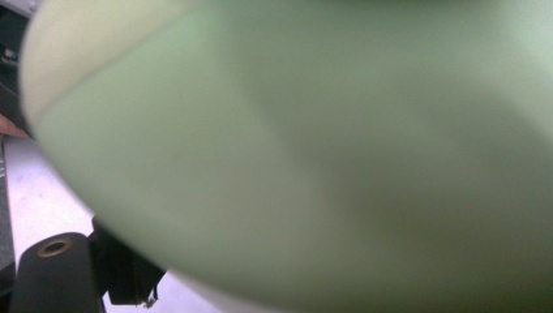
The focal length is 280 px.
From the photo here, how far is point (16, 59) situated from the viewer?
0.219 meters

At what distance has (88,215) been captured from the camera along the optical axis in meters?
0.226

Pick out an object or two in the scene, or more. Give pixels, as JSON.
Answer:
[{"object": "green bottle", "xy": [313, 142]}]

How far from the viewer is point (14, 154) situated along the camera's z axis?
265mm

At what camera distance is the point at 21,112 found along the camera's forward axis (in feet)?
0.710

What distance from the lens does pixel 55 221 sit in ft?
0.737

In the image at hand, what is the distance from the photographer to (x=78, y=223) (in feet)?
0.730

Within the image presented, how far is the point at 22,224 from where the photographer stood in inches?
8.78

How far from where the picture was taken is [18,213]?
0.229 m
